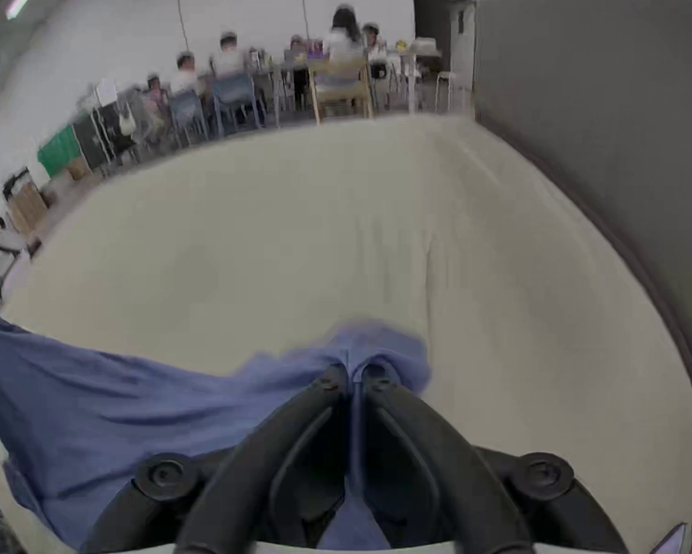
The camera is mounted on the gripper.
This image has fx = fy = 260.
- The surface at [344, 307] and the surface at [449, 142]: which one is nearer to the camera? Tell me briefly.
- The surface at [344, 307] is in front.
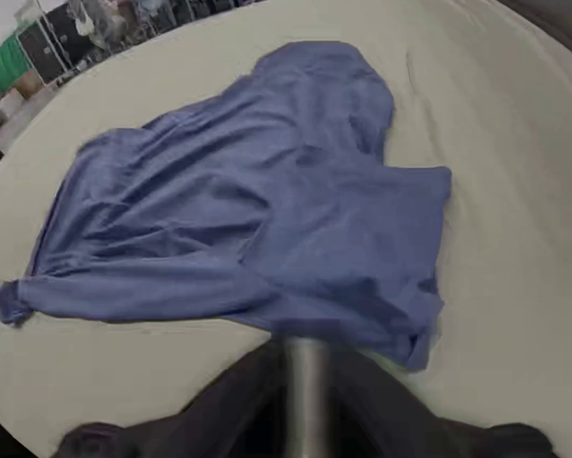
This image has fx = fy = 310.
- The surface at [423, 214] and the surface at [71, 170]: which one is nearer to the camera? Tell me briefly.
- The surface at [423, 214] is in front.
